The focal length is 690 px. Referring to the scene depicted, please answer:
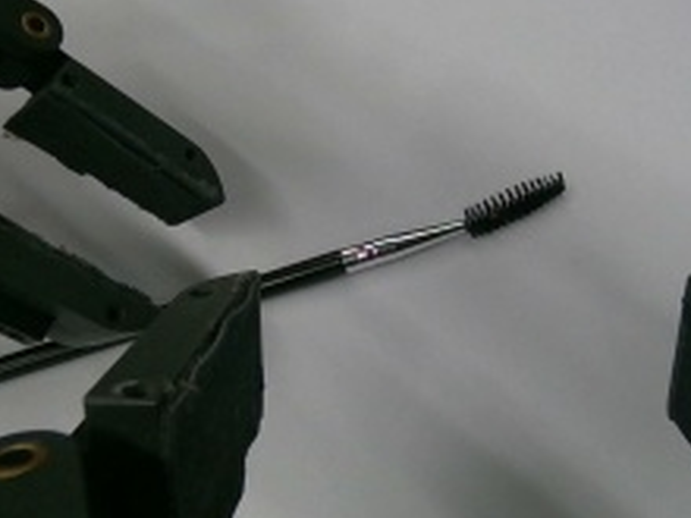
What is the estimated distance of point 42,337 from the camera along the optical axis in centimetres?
13.8

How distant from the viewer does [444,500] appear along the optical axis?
13.8 centimetres

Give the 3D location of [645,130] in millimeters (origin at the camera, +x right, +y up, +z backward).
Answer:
(76, 33, -167)

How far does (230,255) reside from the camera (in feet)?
0.577

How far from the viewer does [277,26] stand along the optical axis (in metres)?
0.209

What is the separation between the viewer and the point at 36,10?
0.450 feet

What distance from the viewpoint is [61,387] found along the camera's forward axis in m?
0.168

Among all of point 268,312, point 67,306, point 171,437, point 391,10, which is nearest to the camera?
point 171,437

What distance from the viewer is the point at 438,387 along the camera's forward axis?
0.488 ft

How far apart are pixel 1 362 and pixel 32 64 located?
0.247 ft

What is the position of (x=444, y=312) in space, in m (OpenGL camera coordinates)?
(0.023, -0.012, -0.156)

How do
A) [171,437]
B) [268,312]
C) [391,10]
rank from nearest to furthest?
[171,437] < [268,312] < [391,10]

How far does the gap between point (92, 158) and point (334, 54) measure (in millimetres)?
82

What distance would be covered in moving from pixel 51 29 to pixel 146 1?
96mm

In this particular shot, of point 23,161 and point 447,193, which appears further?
point 23,161

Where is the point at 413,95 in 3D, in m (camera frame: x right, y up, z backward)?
(0.019, 0.045, -0.187)

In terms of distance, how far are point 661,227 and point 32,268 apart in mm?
133

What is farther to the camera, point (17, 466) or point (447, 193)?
point (447, 193)

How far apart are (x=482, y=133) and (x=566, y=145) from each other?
0.022 m

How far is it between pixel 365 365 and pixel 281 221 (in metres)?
0.046

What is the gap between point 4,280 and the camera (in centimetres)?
12.3

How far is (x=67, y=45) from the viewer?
8.84 inches

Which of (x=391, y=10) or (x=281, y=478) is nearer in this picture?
(x=281, y=478)
